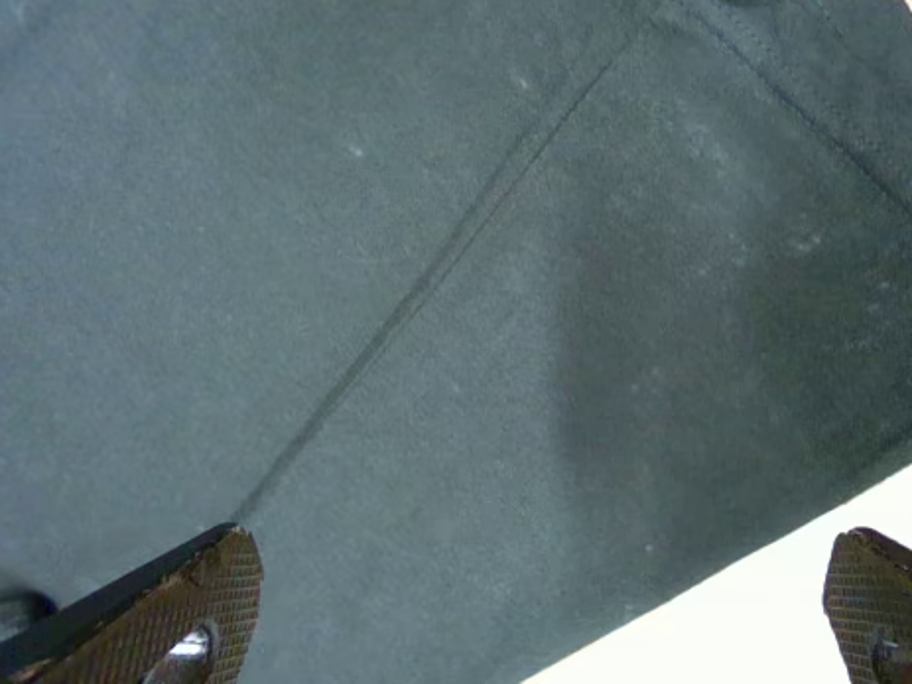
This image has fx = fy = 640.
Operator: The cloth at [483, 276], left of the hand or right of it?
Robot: left
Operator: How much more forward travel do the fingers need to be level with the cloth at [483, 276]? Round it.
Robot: 0.12 m
